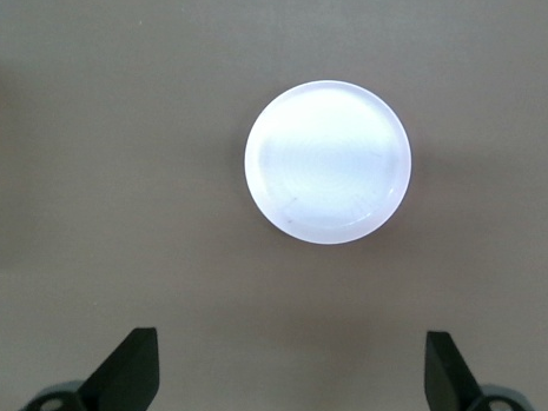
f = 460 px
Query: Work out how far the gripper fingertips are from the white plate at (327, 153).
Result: 36 centimetres.
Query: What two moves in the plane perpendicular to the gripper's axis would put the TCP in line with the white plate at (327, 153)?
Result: 2 centimetres to the right, 4 centimetres up.
